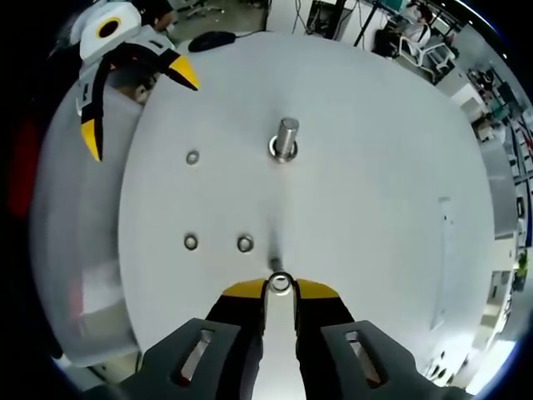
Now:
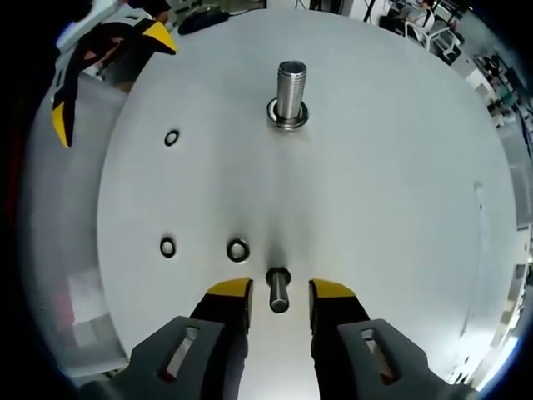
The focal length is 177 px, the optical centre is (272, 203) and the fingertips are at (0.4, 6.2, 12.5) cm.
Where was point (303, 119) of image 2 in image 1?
[294, 154]
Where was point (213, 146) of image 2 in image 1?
[227, 168]
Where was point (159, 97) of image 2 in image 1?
[175, 116]
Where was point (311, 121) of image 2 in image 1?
[301, 153]
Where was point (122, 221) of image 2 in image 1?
[145, 221]
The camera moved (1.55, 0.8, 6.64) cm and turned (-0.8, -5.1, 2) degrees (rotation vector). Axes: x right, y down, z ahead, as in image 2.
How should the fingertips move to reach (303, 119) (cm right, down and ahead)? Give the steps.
Same point in image 1: (294, 154)
Lens distortion: too large to triangulate
Depth by eye ≈ 13.9 cm
Right of the camera ≈ 2.7 cm
Down from the camera ≈ -7.2 cm
Offset = (right, down, depth) − fingertips = (2.7, -7.2, 13.9) − (0.4, 6.2, 12.5) = (2.3, -13.4, 1.4) cm
Would closing now pinch that exact spot? no
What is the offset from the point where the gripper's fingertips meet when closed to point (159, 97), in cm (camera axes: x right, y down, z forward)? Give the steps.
Same point in image 1: (175, 116)
Lens distortion: too large to triangulate
Depth by eye ≈ 16.9 cm
Right of the camera ≈ -15.2 cm
Down from the camera ≈ -14.2 cm
Offset = (right, down, depth) − fingertips = (-15.2, -14.2, 16.9) − (0.4, 6.2, 12.5) = (-15.6, -20.4, 4.4) cm
Would closing now pinch that exact spot? no
